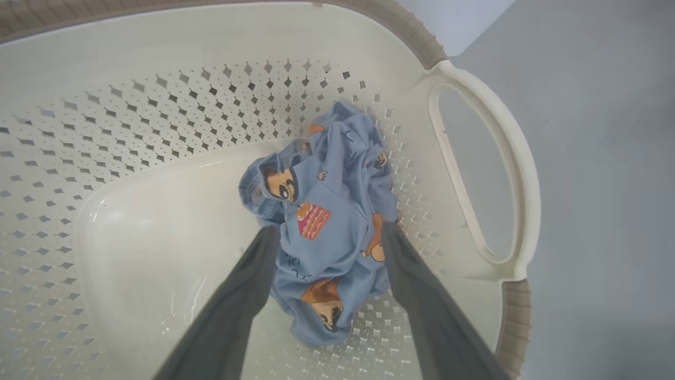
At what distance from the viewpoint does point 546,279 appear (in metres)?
0.28

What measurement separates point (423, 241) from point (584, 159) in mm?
330

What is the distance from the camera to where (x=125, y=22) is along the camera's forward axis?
0.11m

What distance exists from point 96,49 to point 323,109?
0.12 metres

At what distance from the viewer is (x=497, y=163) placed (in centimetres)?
29.5

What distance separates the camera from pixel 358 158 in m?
0.16

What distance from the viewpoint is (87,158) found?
0.16m

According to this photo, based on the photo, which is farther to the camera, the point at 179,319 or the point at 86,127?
the point at 179,319

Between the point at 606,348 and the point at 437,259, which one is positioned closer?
the point at 437,259

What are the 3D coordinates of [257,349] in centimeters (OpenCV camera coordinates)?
(-6.4, 13.5, 20.9)

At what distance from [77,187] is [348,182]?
0.19 meters

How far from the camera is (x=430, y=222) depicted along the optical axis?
146 millimetres

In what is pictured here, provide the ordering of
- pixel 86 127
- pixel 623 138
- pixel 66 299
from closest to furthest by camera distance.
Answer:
pixel 86 127, pixel 66 299, pixel 623 138

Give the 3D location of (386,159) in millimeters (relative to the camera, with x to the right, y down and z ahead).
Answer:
(32, -16, 166)

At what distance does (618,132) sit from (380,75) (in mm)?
442

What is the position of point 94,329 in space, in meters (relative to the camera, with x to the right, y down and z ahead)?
(-0.185, 0.111, 0.188)

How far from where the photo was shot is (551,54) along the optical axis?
0.34m

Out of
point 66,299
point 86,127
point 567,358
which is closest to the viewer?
point 86,127

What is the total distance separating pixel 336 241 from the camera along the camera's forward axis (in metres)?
0.15

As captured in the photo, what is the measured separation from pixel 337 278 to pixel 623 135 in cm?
47.3

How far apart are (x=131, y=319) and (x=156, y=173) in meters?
0.12

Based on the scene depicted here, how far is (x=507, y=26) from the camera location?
0.33m
